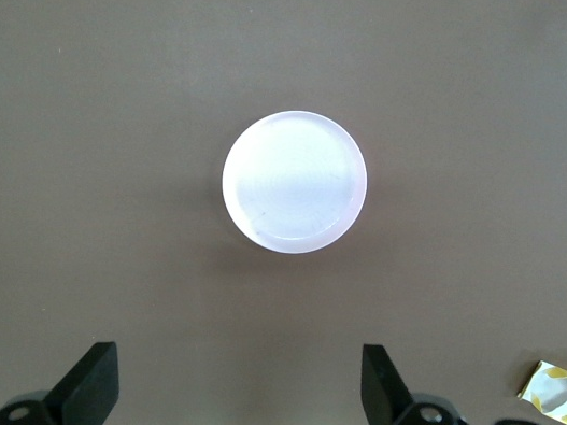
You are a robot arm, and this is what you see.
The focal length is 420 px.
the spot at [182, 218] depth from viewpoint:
0.55 meters.
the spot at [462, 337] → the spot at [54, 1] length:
0.71 meters.
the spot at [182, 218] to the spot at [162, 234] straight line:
0.03 meters.
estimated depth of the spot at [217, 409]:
0.63 meters.
